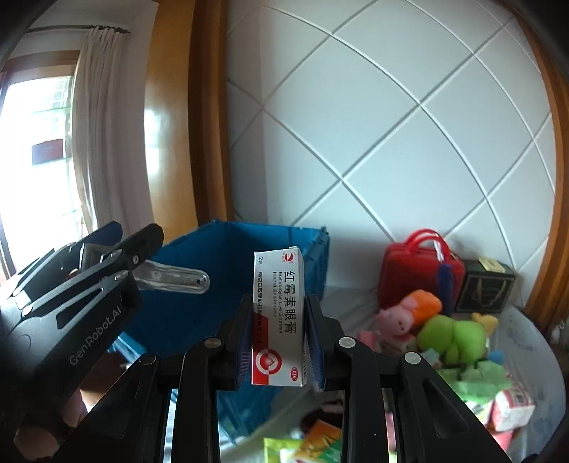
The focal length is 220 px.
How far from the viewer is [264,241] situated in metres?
0.732

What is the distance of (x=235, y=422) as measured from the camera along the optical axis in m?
0.227

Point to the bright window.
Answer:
[32,142]

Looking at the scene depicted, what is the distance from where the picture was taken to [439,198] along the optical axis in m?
0.618

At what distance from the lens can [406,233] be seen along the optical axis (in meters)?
0.708

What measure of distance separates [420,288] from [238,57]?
111.0 cm

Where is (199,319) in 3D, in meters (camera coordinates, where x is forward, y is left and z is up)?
(0.657, 0.270, -0.253)

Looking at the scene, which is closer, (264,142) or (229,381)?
(229,381)

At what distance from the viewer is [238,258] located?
31.24 inches

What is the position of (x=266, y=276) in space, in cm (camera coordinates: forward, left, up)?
(12.5, 0.9, -2.0)

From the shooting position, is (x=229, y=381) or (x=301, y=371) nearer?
(x=229, y=381)

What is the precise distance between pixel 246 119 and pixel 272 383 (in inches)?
34.60

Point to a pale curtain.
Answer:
[103,135]

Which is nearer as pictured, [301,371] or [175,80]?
[301,371]

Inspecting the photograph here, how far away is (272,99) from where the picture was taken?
0.700 m

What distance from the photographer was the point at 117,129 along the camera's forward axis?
103.0 cm

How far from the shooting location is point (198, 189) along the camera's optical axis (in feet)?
2.627

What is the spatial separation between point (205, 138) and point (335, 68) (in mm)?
552

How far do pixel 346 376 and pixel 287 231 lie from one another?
24.94 inches
